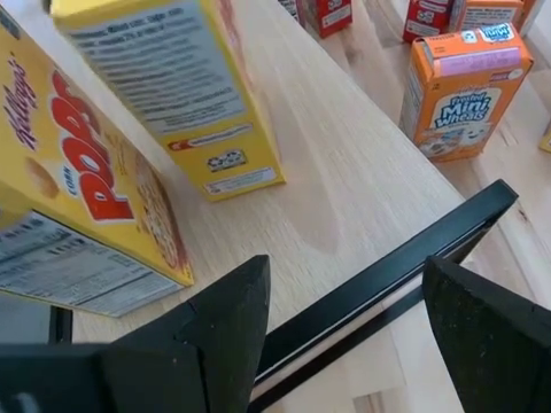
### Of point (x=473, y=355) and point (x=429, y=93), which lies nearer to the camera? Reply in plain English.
Point (x=473, y=355), it seems.

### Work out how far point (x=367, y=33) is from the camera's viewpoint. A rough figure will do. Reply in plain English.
It's 440 millimeters away.

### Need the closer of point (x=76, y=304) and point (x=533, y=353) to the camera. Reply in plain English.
The nearer one is point (x=533, y=353).

